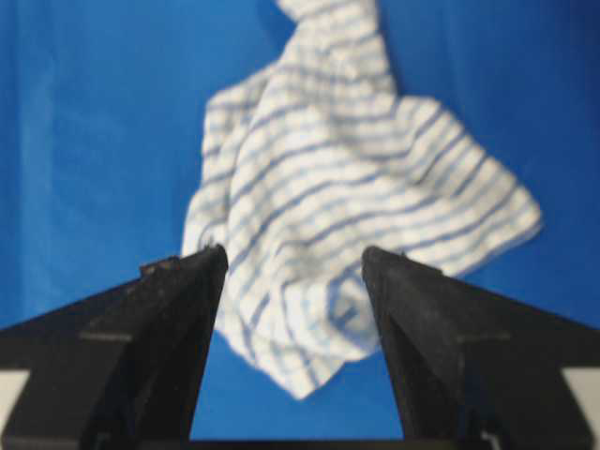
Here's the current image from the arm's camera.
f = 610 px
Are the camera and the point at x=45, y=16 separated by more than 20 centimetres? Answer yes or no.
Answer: Yes.
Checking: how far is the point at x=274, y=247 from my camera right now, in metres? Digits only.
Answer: 0.353
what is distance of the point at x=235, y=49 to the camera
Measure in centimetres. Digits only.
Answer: 38.9
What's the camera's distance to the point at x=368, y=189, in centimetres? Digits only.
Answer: 37.2
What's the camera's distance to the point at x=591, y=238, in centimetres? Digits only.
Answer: 39.6
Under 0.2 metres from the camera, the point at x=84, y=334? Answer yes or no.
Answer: Yes.
